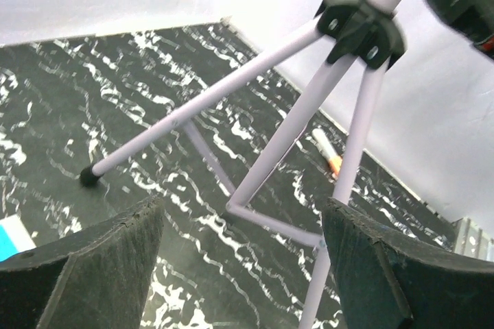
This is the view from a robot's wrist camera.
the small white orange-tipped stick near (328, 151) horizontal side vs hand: right
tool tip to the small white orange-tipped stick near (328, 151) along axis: 30 centimeters
